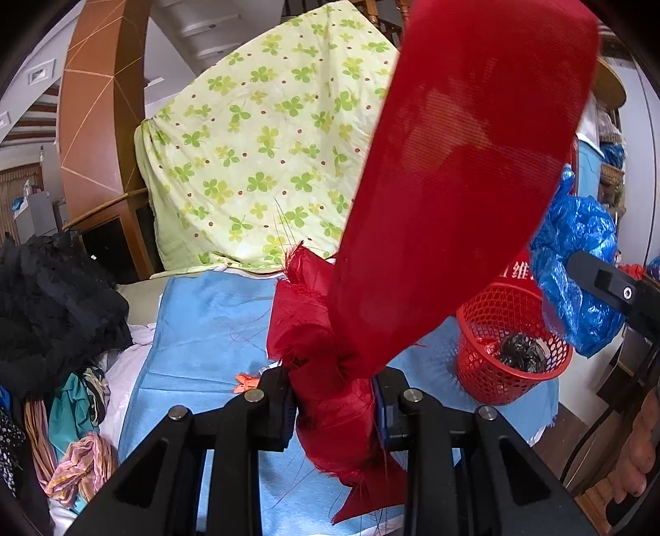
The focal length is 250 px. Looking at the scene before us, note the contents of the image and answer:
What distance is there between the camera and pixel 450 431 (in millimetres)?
63

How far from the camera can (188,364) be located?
20.68 inches

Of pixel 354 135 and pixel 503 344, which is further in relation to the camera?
pixel 354 135

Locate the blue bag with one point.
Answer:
(587, 317)

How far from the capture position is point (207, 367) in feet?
1.686

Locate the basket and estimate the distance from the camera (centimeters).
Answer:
(495, 363), 28.0 centimeters

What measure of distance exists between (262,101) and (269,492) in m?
1.311

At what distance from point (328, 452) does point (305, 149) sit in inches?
45.51

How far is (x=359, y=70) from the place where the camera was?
757mm

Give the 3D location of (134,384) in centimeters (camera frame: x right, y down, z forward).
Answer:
(-48.8, 25.4, 45.5)

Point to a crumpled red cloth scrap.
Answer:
(412,215)

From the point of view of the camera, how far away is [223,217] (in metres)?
0.984

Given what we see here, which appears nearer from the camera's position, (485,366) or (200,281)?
(485,366)

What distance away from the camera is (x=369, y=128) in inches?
31.05

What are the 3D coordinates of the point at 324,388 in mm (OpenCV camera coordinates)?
(-2, 37, 85)

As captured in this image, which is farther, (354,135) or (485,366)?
(354,135)

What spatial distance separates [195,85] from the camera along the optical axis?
0.793 metres

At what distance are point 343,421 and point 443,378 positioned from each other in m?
0.418

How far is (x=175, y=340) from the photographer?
0.609 metres

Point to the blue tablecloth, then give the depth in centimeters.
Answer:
(198, 330), 64.9 centimeters

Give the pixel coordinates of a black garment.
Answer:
[54,305]

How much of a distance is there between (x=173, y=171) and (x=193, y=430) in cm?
118.5
